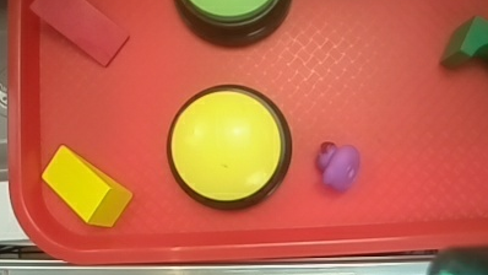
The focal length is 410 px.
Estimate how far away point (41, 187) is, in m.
0.287
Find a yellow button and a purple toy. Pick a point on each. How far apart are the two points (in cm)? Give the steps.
Yellow button: at (228, 141), depth ≈ 25.7 cm
Purple toy: at (337, 162), depth ≈ 27.4 cm
Difference across the image ≈ 7.3 cm
Depth difference = 27.4 - 25.7 = 1.7 cm
Distance = √(difference across the image² + depth difference²) = √(7.3² + 1.7²) = 7.5 cm
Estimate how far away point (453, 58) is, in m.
0.279
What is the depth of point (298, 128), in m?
0.292
